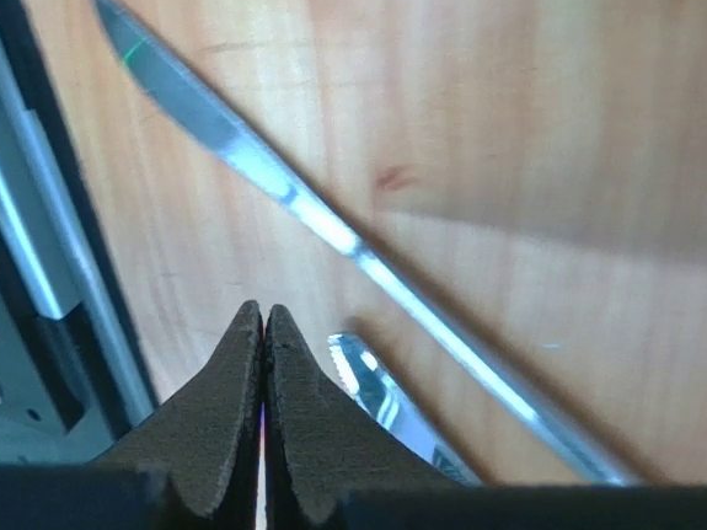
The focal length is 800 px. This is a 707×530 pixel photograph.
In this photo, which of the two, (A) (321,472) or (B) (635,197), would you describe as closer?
(A) (321,472)

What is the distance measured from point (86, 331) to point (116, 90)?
0.110 meters

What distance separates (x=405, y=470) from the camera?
0.258 feet

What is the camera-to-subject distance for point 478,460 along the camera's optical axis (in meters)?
0.199

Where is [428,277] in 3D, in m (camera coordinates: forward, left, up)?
(0.170, -0.015, -0.002)

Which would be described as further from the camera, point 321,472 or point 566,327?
point 566,327

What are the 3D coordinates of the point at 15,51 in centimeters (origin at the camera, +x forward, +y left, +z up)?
(19.2, 8.6, 5.4)

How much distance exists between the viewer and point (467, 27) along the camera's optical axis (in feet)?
0.432

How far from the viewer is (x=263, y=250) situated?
188 millimetres

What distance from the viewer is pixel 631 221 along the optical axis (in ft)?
0.463

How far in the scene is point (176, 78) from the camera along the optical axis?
0.165m

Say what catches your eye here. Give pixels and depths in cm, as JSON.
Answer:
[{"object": "knife", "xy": [339, 224], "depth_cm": 17.1}]

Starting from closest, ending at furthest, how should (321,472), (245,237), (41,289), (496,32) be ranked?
(321,472) < (496,32) < (245,237) < (41,289)

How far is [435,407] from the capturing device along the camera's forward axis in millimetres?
194

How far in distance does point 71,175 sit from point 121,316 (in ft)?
0.180

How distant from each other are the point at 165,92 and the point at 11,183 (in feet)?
0.260

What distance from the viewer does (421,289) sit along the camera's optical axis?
0.567 ft

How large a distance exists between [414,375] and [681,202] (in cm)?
7.7
